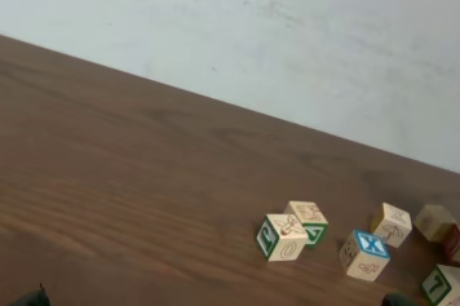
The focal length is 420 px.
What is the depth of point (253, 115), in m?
0.604
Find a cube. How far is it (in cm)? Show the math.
Pixel: (362, 256)
Edge pixels: (350, 275), (378, 236)
Apparent size = √((378 − 350)² + (275 − 236)²) = 48 px
Actual size ≈ 4.4 cm
Depth = focal length × actual size ÷ apparent size = 420 × 4.4 ÷ 48 = 38.5 cm
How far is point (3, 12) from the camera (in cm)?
55.6
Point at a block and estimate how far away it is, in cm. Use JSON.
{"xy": [449, 288], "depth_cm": 36.4}
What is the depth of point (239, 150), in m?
0.509
